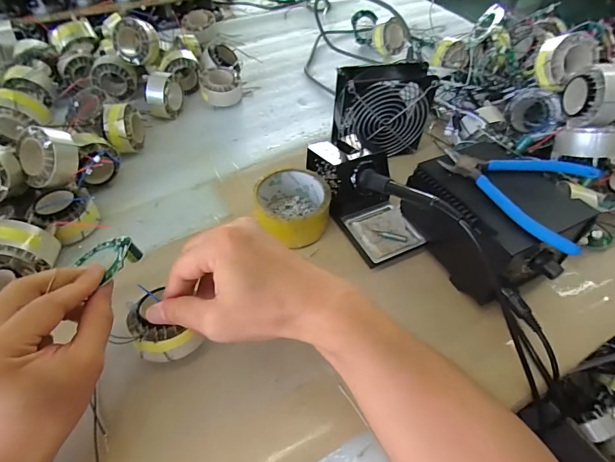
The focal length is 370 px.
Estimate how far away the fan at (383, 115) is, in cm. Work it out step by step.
Opposite edges: (333, 105), (431, 105)
Real size ~ 12.9 cm
Apparent size = 431 - 333 = 98 px
Distance from the camera = focal length * real size / apparent size = 370 * 12.9 / 98 = 48.7 cm
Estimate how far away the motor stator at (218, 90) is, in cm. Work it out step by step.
Opposite edges: (199, 87), (242, 87)
Real size ~ 7.0 cm
Apparent size = 242 - 199 = 43 px
Distance from the camera = focal length * real size / apparent size = 370 * 7.0 / 43 = 60.2 cm
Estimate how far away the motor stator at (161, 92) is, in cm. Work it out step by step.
Opposite edges: (164, 72), (164, 119)
Real size ~ 7.3 cm
Apparent size = 119 - 72 = 47 px
Distance from the camera = focal length * real size / apparent size = 370 * 7.3 / 47 = 57.5 cm
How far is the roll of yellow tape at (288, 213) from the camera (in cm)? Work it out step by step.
Opposite edges: (292, 168), (292, 248)
Real size ~ 9.2 cm
Apparent size = 248 - 168 = 80 px
Distance from the camera = focal length * real size / apparent size = 370 * 9.2 / 80 = 42.5 cm
